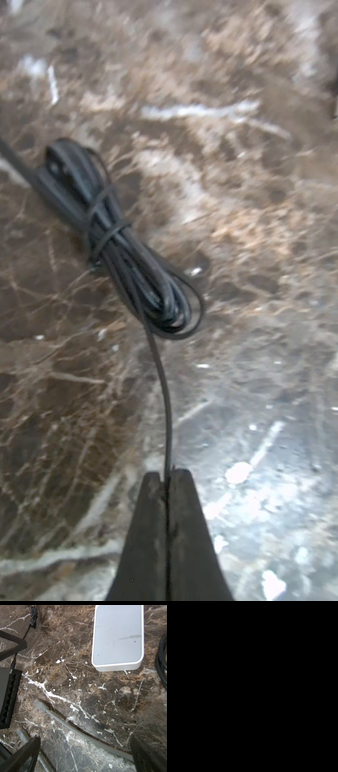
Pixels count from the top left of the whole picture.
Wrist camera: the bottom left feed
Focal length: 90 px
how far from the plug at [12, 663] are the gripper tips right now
About 28.0 centimetres.

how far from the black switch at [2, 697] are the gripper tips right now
About 23.8 centimetres.

